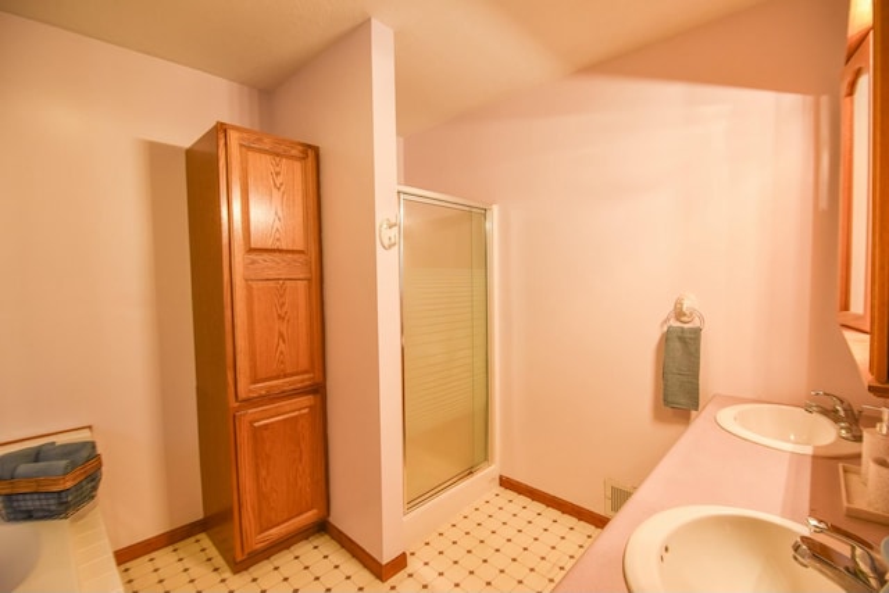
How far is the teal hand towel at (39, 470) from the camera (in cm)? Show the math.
Edge pixels: (13, 474), (72, 468)
Real size ≈ 18.9 cm
Apparent size = √((72 - 13)² + (474 - 468)²) = 59 px
Focal length ≈ 390 px
Distance = focal length · real size / apparent size = 390 · 18.9 / 59 = 124.9 cm
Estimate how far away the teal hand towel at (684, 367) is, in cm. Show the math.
Edge pixels: (682, 325), (679, 409)
Real size ≈ 36.8 cm
Apparent size = √((682 - 679)² + (409 - 325)²) = 84 px
Distance = focal length · real size / apparent size = 390 · 36.8 / 84 = 170.9 cm
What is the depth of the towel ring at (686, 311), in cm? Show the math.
Edge pixels: (663, 322), (704, 322)
Real size ≈ 18.5 cm
Apparent size = 704 - 663 = 41 px
Distance = focal length · real size / apparent size = 390 · 18.5 / 41 = 176.0 cm
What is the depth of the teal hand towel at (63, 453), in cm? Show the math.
Edge pixels: (35, 458), (97, 452)
Real size ≈ 22.7 cm
Apparent size = √((97 - 35)² + (458 - 452)²) = 62 px
Distance = focal length · real size / apparent size = 390 · 22.7 / 62 = 142.8 cm
